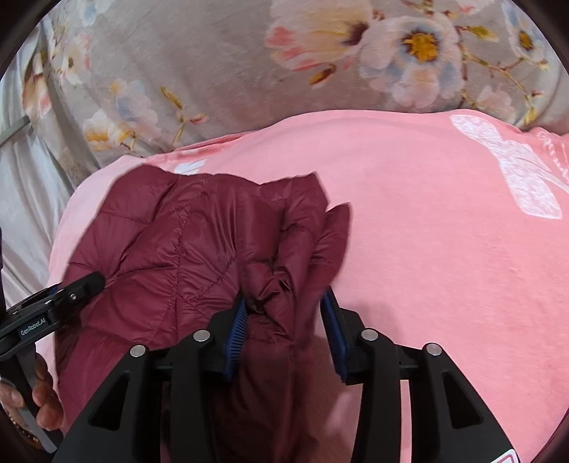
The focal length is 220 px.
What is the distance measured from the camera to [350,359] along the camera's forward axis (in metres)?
0.069

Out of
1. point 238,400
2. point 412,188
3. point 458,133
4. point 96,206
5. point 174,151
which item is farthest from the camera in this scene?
point 174,151

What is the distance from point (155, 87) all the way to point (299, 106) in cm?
29.4

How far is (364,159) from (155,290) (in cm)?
25.3

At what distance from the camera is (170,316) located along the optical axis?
0.398 ft

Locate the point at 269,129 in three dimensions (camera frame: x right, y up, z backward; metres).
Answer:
(-0.030, 0.210, -0.387)

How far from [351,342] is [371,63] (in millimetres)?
401

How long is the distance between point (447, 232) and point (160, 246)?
0.231 meters

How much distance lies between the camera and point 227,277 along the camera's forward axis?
0.135 m

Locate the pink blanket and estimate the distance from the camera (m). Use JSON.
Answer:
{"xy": [444, 249], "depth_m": 0.145}

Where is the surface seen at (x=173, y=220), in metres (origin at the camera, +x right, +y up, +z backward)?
(-0.086, 0.014, -0.155)

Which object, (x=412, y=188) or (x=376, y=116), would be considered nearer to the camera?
(x=412, y=188)

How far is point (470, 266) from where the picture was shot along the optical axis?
0.414 feet

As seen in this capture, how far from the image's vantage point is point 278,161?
0.965ft

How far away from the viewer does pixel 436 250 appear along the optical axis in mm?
148

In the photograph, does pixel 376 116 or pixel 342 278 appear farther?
pixel 376 116

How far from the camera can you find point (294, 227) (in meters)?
0.142

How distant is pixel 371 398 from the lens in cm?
4.8
